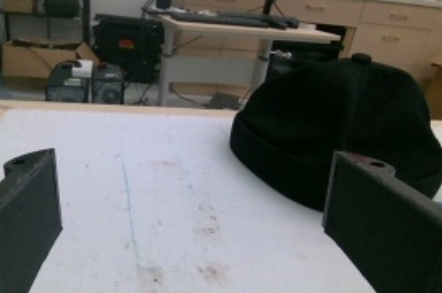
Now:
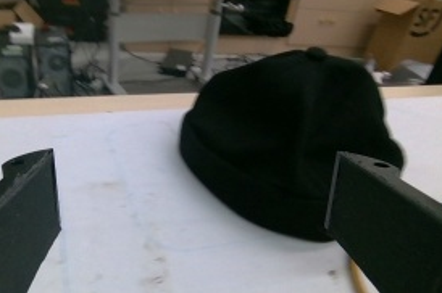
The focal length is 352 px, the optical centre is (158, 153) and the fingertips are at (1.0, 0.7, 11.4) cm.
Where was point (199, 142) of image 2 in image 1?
[249, 131]
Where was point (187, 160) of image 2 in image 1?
[237, 152]
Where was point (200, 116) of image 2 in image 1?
[251, 114]
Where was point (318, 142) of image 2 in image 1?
[361, 133]
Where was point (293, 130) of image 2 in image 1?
[338, 120]
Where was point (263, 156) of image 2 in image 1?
[309, 142]
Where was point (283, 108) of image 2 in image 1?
[328, 102]
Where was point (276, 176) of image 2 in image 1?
[321, 158]
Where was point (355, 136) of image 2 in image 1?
[399, 132]
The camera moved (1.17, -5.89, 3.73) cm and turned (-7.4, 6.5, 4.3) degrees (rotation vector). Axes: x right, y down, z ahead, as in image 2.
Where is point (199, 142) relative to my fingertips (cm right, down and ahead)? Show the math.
Match in image 1: (249, 131)
Lens distortion: small
Without the rotation = (249, 131) rotated by (7.4, -6.5, -4.3) degrees = (205, 80)
Disparity in y = 80 - 142 = -62 px
Pixels from centre = 80 - 153 = -73 px
Depth = (focal length * move down - pixels from centre * move ahead) / disparity = (352 * (-5.89) - (-73) * 3.73) / (-62) = (-2073.28 - (-272.29)) / (-62) = -1800.99 / (-62) = 29.0 cm
Right of the camera = (x - centre x) * depth / focal length = (199 - 158) * 29.0 / 352 = 3.4 cm
Down from the camera = (y - centre y) * depth / focal length = (142 - 153) * 29.0 / 352 = -0.9 cm
From the fingertips = (right, down, depth) - fingertips = (3.4, -0.9, 29.0) - (1.0, 0.7, 11.4) = (2.4, -1.6, 17.6) cm
Is that point where the fingertips would close? no
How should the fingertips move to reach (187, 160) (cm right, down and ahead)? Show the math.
Match in image 1: (237, 152)
Lens distortion: small
Without the rotation = (237, 152) rotated by (7.4, -6.5, -4.3) degrees = (194, 102)
Disparity in y = 102 - 160 = -58 px
Pixels from centre = 102 - 153 = -51 px
Depth = (focal length * move down - pixels from centre * move ahead) / disparity = (352 * (-5.89) - (-51) * 3.73) / (-58) = (-2073.28 - (-190.23)) / (-58) = -1883.05 / (-58) = 32.5 cm
Right of the camera = (x - centre x) * depth / focal length = (187 - 158) * 32.5 / 352 = 2.7 cm
Down from the camera = (y - centre y) * depth / focal length = (160 - 153) * 32.5 / 352 = 0.6 cm
From the fingertips = (right, down, depth) - fingertips = (2.7, 0.6, 32.5) - (1.0, 0.7, 11.4) = (1.7, -0.1, 21.1) cm
Is that point where the fingertips would close? no
